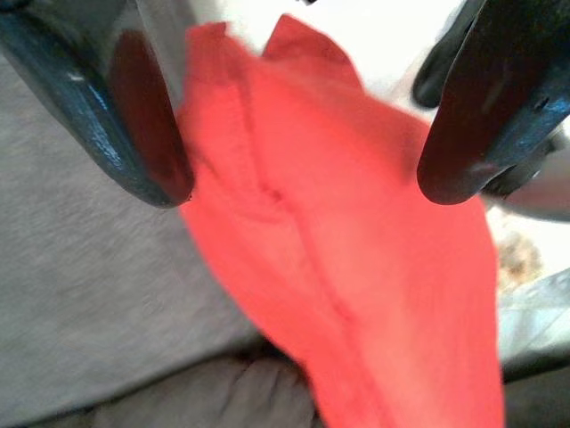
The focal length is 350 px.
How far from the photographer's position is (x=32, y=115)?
0.176m

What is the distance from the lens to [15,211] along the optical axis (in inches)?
7.47

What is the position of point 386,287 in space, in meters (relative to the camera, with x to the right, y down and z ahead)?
(0.032, 0.024, 0.113)

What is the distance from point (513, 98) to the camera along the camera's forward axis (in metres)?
0.062

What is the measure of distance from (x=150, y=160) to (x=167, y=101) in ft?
0.050

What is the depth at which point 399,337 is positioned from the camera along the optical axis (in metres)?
0.131

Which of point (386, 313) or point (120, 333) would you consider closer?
point (386, 313)

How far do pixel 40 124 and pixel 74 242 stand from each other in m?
0.068

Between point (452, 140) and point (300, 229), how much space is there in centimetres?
4.3

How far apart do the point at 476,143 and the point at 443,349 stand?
10.9 cm

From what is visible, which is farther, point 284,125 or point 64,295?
point 64,295

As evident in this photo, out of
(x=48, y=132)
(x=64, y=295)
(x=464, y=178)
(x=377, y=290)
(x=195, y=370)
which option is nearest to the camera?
(x=464, y=178)

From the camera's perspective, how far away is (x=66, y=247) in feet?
0.675

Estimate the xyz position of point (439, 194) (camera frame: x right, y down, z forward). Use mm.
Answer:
(40, -5, 92)

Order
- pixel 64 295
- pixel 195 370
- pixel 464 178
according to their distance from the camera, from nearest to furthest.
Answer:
1. pixel 464 178
2. pixel 64 295
3. pixel 195 370

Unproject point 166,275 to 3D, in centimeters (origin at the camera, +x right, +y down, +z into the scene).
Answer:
(-8.1, 4.3, 23.5)

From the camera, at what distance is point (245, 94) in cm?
8.2

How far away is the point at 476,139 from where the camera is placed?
72 millimetres

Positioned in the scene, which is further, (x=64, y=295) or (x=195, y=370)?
(x=195, y=370)

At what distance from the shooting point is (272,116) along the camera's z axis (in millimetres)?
85

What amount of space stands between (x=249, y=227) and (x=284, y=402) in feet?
0.620

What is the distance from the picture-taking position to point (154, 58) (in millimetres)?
72

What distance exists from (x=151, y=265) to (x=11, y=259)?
0.251 ft
